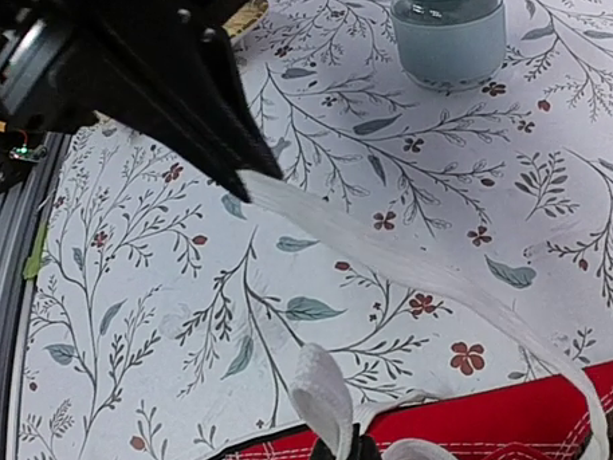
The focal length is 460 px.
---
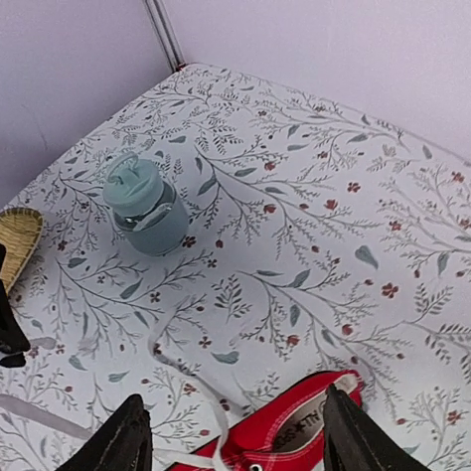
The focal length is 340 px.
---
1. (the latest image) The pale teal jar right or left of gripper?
left
